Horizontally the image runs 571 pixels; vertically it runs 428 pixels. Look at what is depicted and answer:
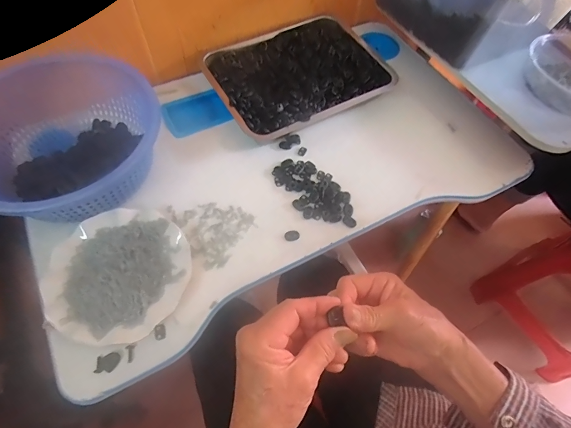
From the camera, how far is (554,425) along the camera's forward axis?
315 millimetres

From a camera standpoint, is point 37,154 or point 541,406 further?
point 37,154

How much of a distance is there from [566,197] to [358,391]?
716mm

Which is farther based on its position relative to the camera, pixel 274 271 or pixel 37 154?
pixel 37 154

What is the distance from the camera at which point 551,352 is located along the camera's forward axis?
0.966 meters

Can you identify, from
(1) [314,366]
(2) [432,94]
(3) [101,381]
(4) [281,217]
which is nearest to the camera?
(1) [314,366]

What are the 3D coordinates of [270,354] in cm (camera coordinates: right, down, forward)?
(-1.1, 10.8, 26.8)

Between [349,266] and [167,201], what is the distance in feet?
2.496

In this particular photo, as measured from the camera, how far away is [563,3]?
67.4 cm

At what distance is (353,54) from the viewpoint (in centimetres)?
64.8

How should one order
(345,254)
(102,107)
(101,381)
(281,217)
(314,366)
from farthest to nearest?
(345,254) > (102,107) > (281,217) > (101,381) > (314,366)

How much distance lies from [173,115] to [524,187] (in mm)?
951

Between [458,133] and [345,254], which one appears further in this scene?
[345,254]

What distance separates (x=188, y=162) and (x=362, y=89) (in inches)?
13.40

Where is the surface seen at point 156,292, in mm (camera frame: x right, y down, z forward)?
(-167, 102, 450)

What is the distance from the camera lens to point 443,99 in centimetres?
69.1

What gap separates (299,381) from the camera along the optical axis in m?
0.270

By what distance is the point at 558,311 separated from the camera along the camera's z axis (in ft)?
3.528

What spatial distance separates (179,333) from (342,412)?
0.509 m

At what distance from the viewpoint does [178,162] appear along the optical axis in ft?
1.905

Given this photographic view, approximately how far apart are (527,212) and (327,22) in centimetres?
84.9

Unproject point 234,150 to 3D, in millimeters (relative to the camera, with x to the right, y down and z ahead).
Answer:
(-87, -109, 594)

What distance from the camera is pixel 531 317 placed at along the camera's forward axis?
3.194ft
